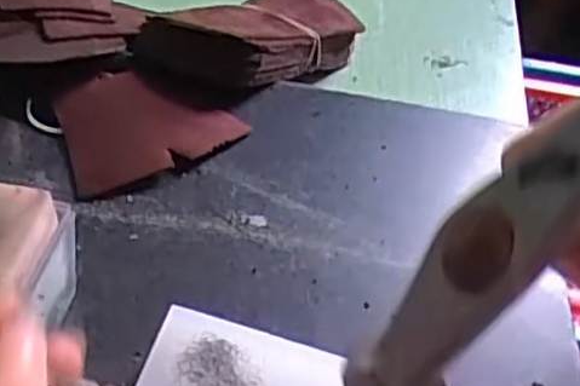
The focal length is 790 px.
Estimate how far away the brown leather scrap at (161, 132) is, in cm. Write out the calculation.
Edge pixels: (74, 191), (249, 125)
Real span ≈ 9.7 cm
Span in pixels = sqrt((249 - 74)^2 + (191 - 125)^2) = 187 px
Distance from the camera = focal length * real span / span in pixels = 790 * 9.7 / 187 = 41.0 cm
